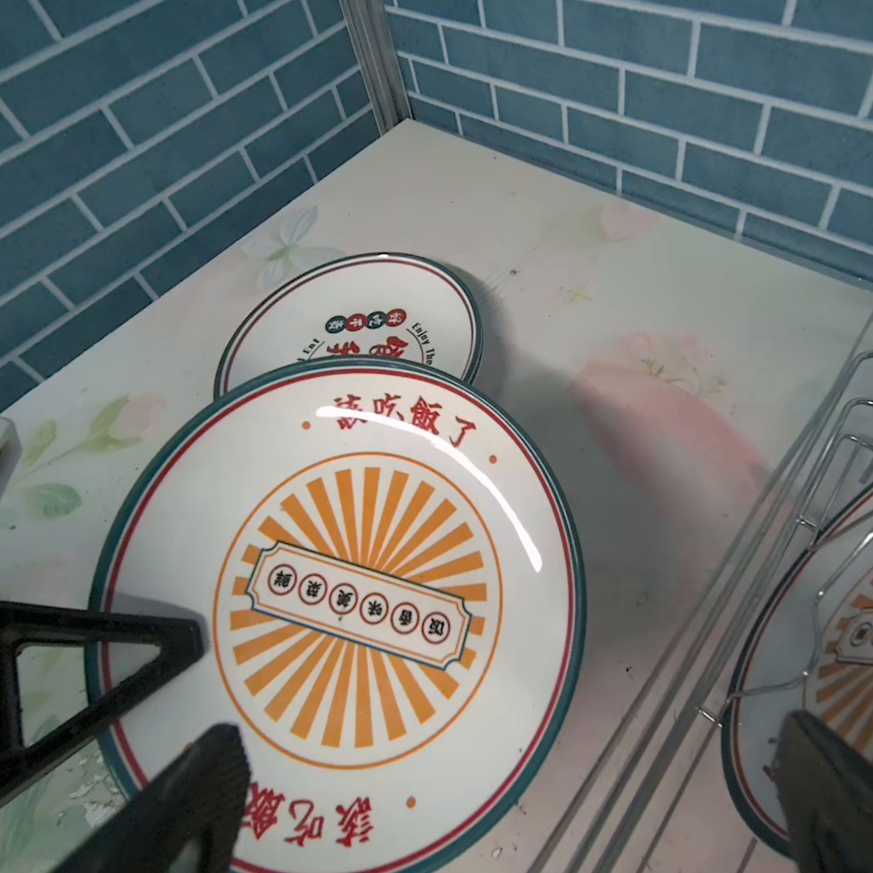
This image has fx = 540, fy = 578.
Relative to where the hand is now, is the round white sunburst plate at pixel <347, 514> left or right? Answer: left
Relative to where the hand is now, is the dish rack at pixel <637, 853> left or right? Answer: right
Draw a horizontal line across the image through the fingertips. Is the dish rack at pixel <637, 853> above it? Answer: no
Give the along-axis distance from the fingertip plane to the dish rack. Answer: about 3.1 in
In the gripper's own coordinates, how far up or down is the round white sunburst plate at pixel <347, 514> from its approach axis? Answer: down by 1.9 in
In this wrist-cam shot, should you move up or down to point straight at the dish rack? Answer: down
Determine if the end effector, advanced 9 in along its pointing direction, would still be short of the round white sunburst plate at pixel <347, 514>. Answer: no
